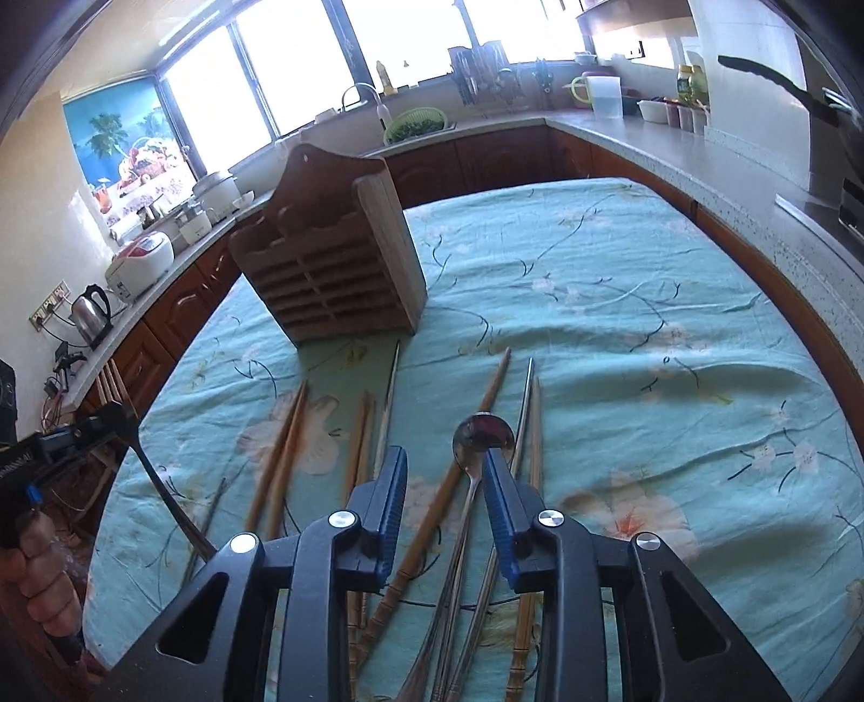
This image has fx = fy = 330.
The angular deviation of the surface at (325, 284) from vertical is 0 degrees.
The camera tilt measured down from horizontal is 41 degrees.
